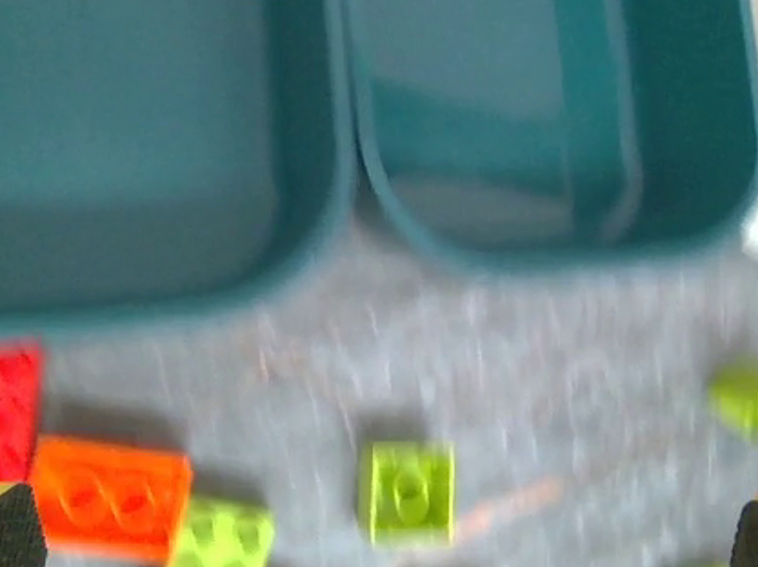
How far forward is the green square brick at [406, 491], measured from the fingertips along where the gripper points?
Around 5.2 inches to go.
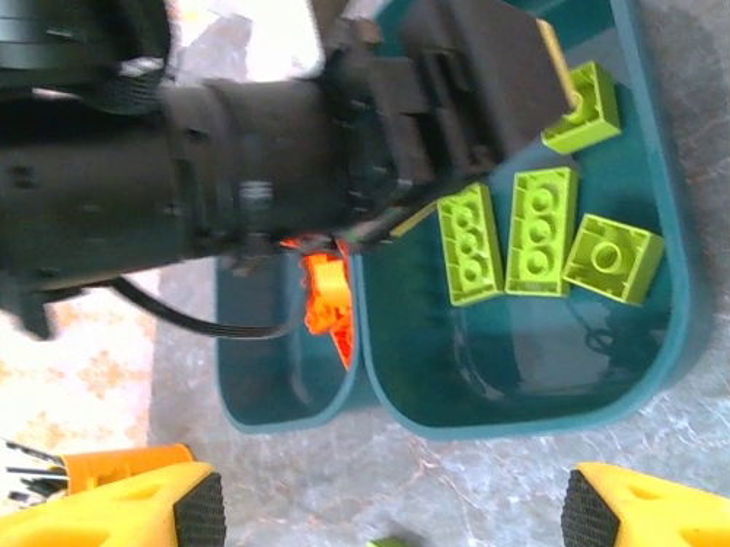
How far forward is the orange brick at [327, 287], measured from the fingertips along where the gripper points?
Around 10.9 inches to go.
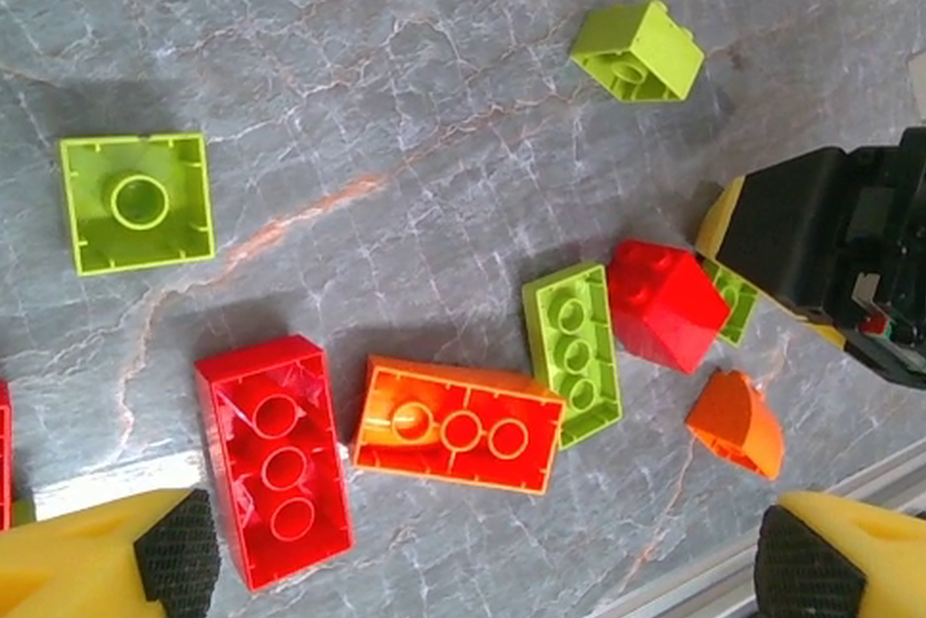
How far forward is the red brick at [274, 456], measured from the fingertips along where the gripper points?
Around 3.7 inches to go.
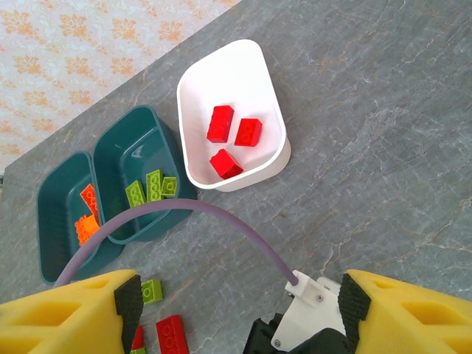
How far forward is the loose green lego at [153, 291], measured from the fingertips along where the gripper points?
Around 10.0 inches to go.
